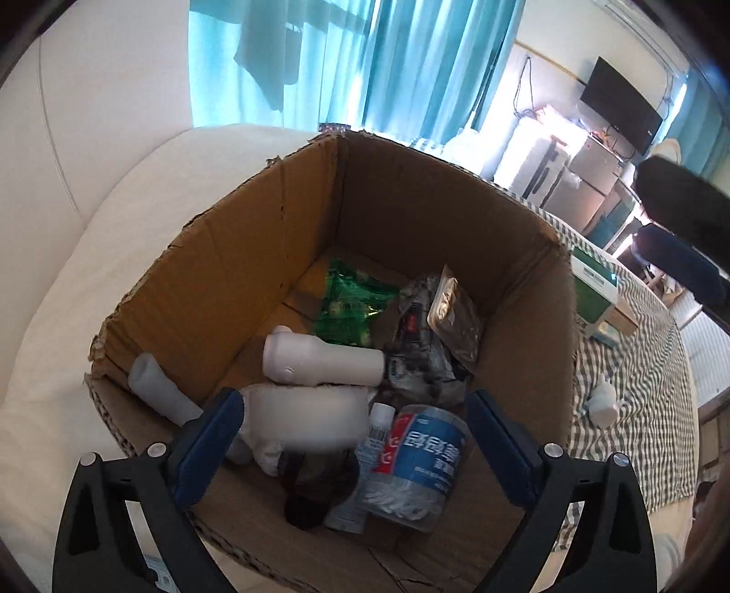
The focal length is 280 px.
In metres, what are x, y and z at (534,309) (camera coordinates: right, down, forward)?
(0.148, -0.002, 0.197)

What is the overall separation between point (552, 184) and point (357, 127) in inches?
57.20

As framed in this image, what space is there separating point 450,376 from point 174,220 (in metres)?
0.393

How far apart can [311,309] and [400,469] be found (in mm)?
176

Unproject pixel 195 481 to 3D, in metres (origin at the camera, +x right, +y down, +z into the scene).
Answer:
(-0.045, 0.048, 0.060)

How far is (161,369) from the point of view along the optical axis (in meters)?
0.134

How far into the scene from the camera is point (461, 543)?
11.7 cm

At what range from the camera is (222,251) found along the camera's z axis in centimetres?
16.4

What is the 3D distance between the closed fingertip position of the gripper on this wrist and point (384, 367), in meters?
0.121

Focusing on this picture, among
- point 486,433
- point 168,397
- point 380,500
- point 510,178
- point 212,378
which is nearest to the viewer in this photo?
point 486,433

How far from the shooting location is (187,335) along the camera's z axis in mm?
160

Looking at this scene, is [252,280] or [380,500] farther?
[252,280]

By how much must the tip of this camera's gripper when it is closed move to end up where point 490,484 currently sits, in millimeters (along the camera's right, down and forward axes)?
(84, 71, 3)

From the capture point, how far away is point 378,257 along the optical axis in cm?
31.6

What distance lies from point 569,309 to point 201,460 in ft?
0.703

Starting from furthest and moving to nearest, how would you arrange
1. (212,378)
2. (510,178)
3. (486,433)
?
(510,178), (212,378), (486,433)

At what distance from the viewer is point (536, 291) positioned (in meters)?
0.204

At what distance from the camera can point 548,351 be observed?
0.506 ft

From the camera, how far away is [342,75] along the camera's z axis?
129.3 cm

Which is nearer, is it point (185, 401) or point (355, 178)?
point (185, 401)

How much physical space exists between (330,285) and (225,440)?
191 millimetres

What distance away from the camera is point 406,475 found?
0.540 ft

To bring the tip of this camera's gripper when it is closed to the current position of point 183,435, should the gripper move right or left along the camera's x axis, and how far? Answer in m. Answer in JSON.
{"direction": "left", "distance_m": 0.052}

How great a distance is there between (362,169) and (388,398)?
0.211 m

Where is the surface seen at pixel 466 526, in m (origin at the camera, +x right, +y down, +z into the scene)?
(0.069, 0.132, 0.126)

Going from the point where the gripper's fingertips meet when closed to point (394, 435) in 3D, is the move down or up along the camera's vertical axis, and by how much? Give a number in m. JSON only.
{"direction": "down", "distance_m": 0.056}

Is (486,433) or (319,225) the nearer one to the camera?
(486,433)
